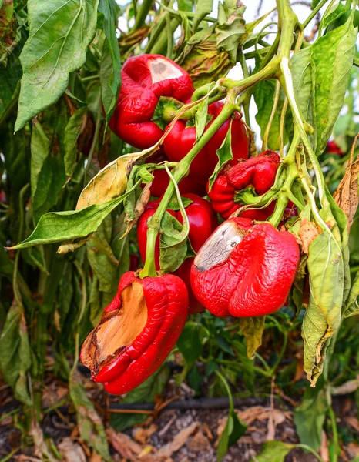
* **max dimension of the pepper stem at (x=170, y=188):** 153 mm
* **physically larger of the rotting red pepper at (x=196, y=236), the green leaf at (x=322, y=297):** The green leaf
* **nearest to cam (the rotting red pepper at (x=196, y=236)|the green leaf at (x=322, y=297)):** The green leaf
* **the pepper stem at (x=170, y=188) z-depth:** 527 mm
* **est. distance the rotting red pepper at (x=196, y=236) to the pepper stem at (x=170, y=188):** 80 mm
